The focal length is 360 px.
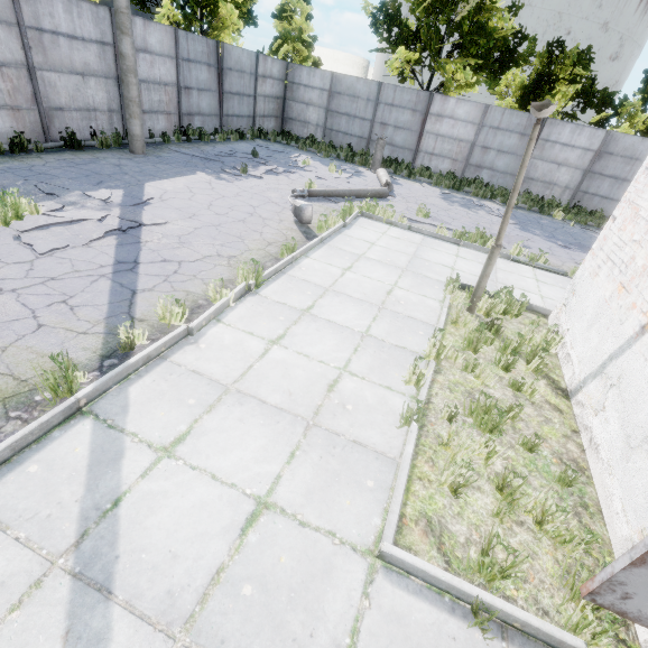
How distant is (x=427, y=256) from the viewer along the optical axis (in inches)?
348

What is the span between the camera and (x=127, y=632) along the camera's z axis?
2192mm

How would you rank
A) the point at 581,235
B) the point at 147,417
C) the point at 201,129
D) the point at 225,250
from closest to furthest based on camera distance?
the point at 147,417, the point at 225,250, the point at 581,235, the point at 201,129

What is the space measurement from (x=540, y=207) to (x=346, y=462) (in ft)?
59.2

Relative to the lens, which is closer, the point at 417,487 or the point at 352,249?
the point at 417,487

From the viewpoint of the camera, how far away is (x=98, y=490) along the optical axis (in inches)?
113

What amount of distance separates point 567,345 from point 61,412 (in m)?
6.73

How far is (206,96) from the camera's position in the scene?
654 inches

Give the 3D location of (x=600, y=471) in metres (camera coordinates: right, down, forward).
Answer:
(2.96, 1.58, 3.72)

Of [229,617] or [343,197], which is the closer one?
[229,617]

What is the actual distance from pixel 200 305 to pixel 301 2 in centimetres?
2335

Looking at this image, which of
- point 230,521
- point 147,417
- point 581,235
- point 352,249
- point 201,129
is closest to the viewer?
point 230,521

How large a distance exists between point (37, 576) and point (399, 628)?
2434mm

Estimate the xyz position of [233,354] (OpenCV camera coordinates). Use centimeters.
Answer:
(-113, 39, 453)

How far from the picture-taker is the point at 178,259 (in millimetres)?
6425

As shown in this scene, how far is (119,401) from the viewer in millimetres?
3638

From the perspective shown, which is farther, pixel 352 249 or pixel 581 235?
pixel 581 235

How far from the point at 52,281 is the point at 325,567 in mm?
5214

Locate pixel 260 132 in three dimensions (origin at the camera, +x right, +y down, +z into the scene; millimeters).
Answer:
(-3411, -10383, 19851)

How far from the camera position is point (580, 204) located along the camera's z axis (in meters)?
18.9

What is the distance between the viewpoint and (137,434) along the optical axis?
11.0 ft

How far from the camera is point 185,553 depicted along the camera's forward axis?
260 cm

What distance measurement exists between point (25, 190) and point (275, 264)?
5.62 m
